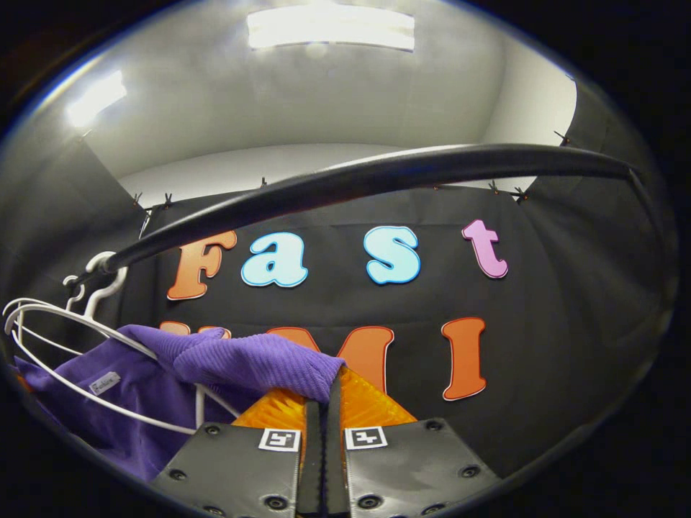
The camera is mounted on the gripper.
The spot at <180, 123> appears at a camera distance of 129 cm.
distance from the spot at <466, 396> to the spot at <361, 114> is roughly 206 cm
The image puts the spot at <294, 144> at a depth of 178 cm.
